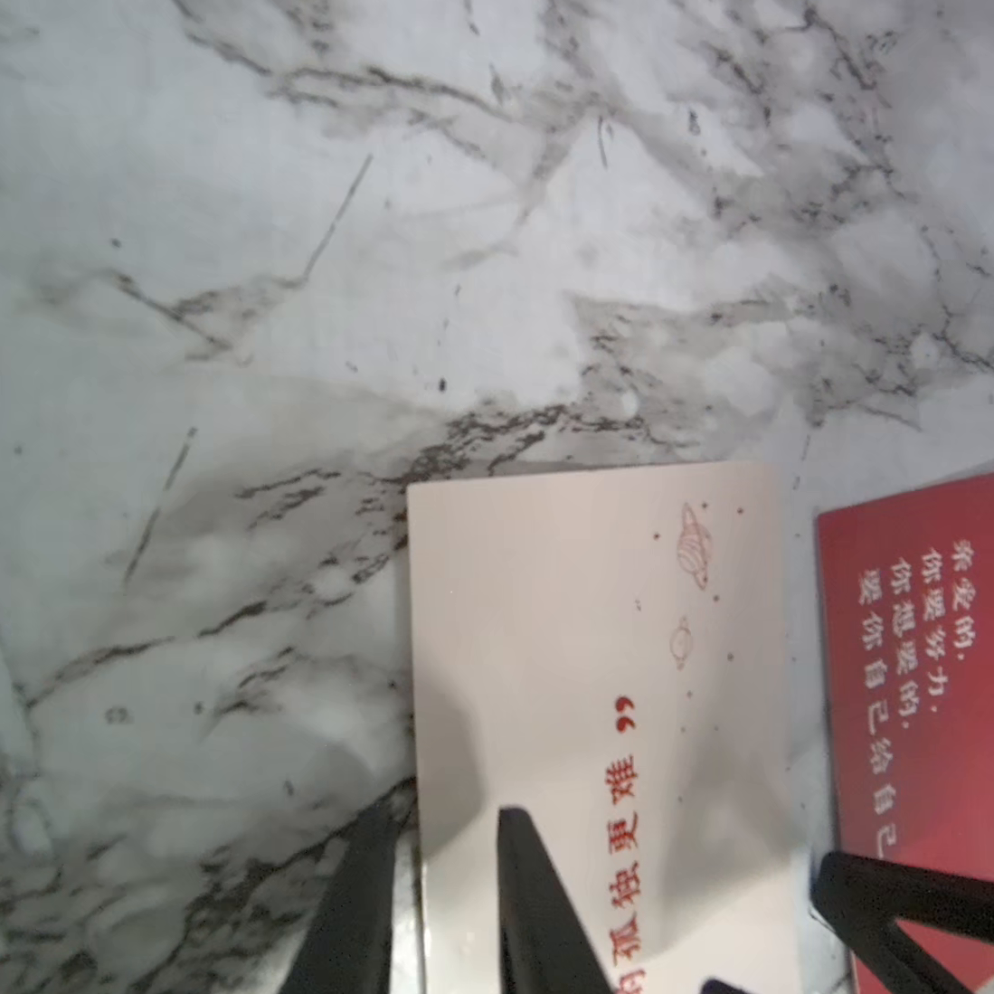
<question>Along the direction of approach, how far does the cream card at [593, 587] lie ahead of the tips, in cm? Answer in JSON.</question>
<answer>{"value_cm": 2.5}</answer>
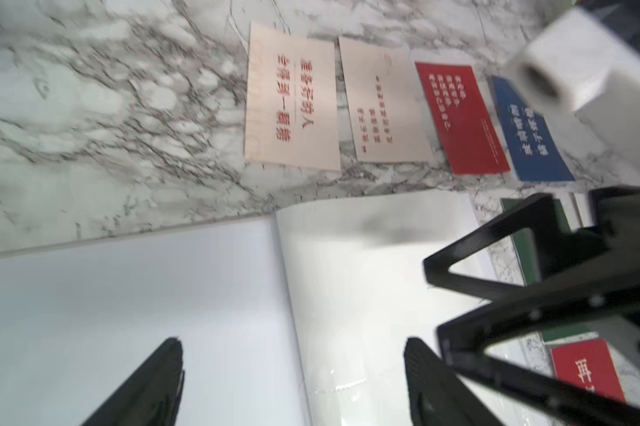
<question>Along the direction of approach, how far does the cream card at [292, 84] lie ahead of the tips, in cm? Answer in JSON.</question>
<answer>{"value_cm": 23.3}</answer>
